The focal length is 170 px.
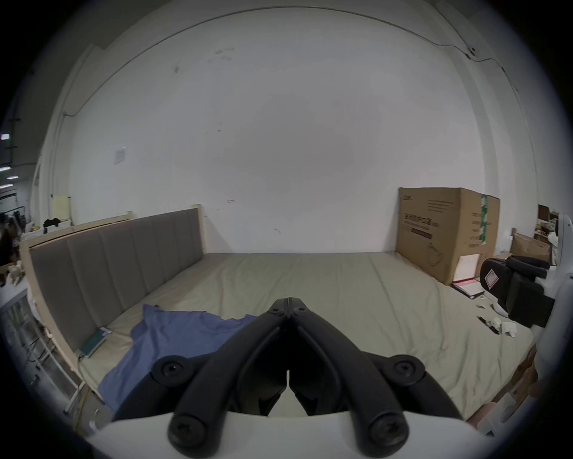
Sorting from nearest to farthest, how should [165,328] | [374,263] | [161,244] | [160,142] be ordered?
[165,328] → [161,244] → [374,263] → [160,142]

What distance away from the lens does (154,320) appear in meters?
0.439

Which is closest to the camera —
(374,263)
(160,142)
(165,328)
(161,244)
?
(165,328)

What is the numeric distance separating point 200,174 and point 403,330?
1470mm

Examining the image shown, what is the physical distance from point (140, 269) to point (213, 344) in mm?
509

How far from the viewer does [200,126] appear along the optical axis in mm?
1059

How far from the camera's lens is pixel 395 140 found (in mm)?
1003

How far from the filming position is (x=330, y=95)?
0.963 metres

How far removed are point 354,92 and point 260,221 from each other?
4.038ft

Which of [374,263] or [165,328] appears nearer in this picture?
[165,328]

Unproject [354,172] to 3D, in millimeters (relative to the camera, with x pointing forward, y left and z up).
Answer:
(1089, -475, 405)

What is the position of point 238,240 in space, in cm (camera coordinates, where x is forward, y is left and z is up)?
(123.1, 36.1, -7.3)

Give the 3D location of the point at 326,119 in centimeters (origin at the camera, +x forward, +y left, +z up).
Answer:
(101.5, -27.7, 77.6)

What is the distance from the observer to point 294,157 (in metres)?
1.091

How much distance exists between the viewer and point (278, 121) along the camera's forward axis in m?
1.036

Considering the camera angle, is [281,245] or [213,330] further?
[281,245]

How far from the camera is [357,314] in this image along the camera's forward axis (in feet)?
1.718

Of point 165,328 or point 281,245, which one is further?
point 281,245

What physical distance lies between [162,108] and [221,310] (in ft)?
5.734

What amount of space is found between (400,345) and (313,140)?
119.6 centimetres

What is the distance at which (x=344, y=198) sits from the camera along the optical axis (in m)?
1.133

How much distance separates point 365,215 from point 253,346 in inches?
49.05

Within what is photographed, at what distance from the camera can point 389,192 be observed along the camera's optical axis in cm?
110.2
